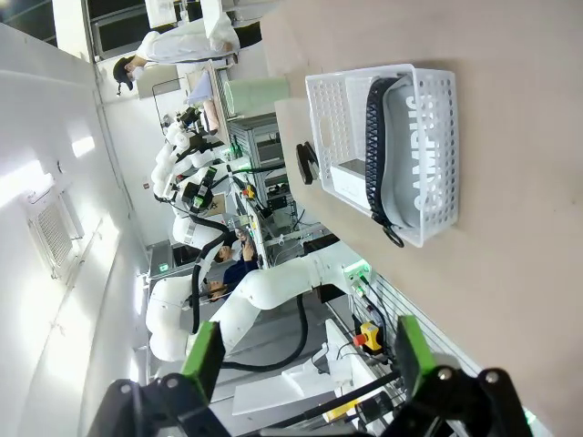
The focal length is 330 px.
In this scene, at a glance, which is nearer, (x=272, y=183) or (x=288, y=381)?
(x=288, y=381)

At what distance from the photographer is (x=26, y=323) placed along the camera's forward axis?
5.407 ft

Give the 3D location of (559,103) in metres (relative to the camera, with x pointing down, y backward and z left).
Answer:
(-0.109, -0.209, -0.239)

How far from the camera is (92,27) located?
4113 millimetres

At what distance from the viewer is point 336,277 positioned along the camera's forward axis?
1.00 metres

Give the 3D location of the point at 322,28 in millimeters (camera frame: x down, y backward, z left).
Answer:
(-384, -562, -58)

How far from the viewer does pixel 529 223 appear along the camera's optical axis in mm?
286

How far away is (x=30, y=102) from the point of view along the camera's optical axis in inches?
87.00

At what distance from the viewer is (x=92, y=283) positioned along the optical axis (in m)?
3.04

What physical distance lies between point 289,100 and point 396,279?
21.93 inches

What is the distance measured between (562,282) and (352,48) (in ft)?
1.54

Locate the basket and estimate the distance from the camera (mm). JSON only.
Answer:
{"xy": [333, 117], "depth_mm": 577}

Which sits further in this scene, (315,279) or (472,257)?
(315,279)

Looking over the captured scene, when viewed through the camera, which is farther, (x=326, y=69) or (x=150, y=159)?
(x=150, y=159)

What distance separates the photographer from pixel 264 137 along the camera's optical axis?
9.112 ft

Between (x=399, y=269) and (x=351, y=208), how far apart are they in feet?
0.62

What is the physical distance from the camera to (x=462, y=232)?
0.40 metres

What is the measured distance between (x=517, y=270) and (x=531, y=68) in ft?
0.73
